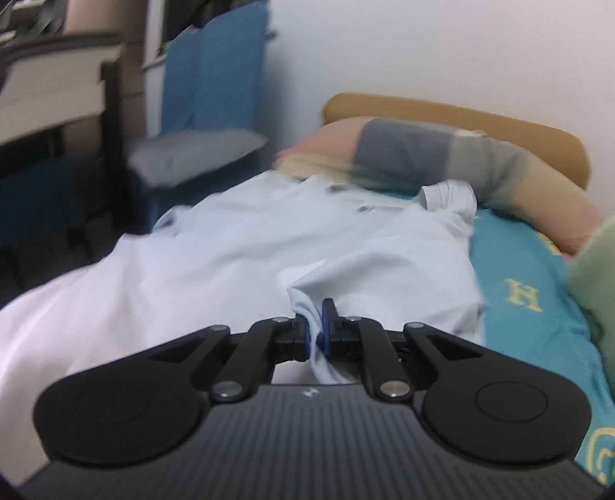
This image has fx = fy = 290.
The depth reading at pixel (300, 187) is 0.419 metres.
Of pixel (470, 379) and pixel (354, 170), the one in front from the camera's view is pixel (470, 379).
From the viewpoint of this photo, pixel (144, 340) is 0.169 metres away.
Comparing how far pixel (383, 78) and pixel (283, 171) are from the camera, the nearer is pixel (283, 171).
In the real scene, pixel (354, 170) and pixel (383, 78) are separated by 0.548 metres, point to point.
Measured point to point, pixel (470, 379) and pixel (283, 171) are 0.478 metres apart.
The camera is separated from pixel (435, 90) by 0.743 metres.
